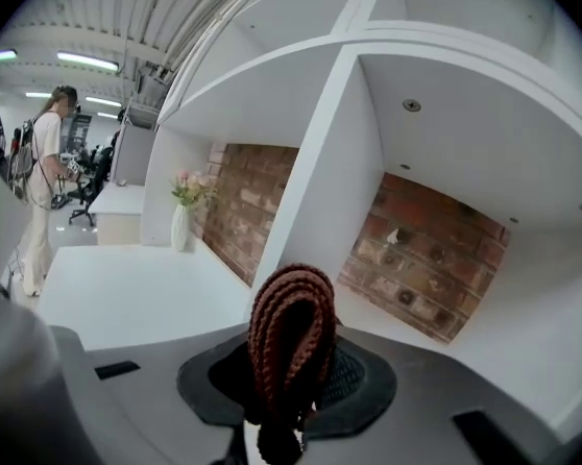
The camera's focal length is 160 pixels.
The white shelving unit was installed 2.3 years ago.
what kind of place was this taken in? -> It looks like an indoor office or lab workspace with white shelving and overhead lights.
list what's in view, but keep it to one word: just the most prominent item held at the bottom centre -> cloth
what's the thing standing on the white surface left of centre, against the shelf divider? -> white vase with flowers
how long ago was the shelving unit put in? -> 2.3 years ago
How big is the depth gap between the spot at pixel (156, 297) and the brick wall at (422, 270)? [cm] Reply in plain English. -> 8.7 centimetres behind.
